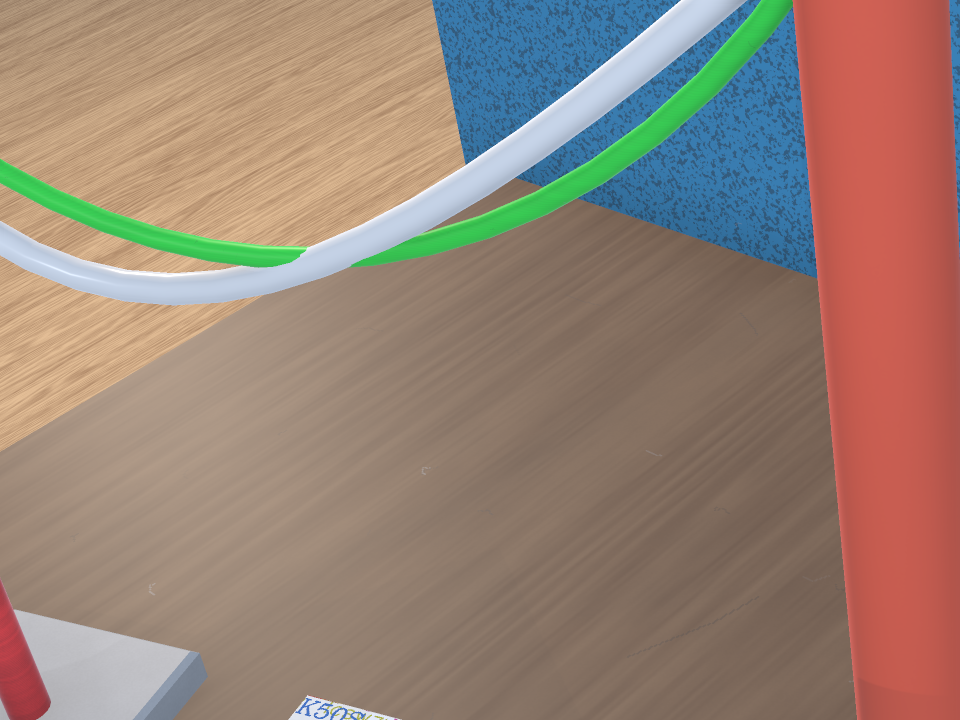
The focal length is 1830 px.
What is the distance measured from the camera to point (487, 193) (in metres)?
0.393

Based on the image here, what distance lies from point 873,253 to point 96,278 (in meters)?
0.211

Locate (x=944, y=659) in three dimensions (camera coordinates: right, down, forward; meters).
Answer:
(0.101, 0.065, 0.399)

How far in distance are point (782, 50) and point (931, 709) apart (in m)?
0.377

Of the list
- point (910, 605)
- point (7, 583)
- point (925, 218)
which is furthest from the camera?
point (7, 583)

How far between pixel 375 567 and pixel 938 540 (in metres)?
0.317

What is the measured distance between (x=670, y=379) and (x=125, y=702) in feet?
0.835

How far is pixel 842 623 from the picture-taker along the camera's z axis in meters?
0.599

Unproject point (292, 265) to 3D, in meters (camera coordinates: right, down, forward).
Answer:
(-0.044, -0.022, 0.431)

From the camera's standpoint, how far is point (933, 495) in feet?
1.230

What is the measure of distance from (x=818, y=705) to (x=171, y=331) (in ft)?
6.887

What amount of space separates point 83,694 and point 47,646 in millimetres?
33

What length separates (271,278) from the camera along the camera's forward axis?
0.436 metres

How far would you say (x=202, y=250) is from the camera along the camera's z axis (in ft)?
1.457

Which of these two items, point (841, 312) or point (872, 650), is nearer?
point (841, 312)

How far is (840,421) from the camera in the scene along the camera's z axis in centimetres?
37.4

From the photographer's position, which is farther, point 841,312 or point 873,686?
point 873,686

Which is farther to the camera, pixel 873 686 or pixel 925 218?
pixel 873 686

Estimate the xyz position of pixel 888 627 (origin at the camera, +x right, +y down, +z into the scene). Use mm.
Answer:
(88, 58, 396)

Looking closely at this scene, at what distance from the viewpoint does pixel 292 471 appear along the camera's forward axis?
0.726 meters

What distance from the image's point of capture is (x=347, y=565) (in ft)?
2.198

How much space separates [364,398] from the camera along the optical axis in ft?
2.496

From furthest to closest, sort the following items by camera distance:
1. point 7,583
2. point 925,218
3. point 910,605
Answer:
point 7,583
point 910,605
point 925,218
